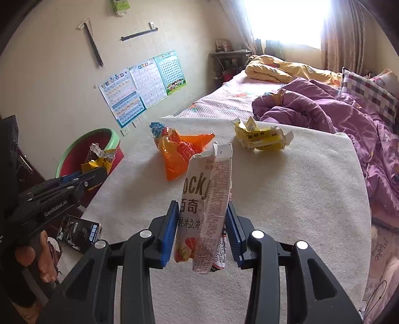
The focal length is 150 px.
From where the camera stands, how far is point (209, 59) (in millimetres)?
2248

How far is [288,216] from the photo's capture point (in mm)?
179

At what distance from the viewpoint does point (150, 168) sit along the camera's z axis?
0.307 meters

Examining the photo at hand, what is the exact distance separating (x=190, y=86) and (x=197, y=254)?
2.475m

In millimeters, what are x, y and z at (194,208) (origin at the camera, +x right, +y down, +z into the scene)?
(-4, 28, 103)

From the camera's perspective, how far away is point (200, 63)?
212.9 cm

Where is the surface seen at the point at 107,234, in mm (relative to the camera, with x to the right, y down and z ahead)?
(-167, 121, 220)

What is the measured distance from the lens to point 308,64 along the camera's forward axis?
1614mm

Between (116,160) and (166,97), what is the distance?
1803 mm

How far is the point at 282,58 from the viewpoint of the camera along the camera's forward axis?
1.783 metres

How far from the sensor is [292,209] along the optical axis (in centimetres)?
18.4

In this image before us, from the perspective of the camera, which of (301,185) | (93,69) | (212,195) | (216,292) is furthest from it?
(93,69)

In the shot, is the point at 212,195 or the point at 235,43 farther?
the point at 235,43

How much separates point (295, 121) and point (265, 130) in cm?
52.1

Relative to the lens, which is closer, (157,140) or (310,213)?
(310,213)

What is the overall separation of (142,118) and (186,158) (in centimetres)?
169.7

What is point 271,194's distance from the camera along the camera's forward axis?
210 millimetres

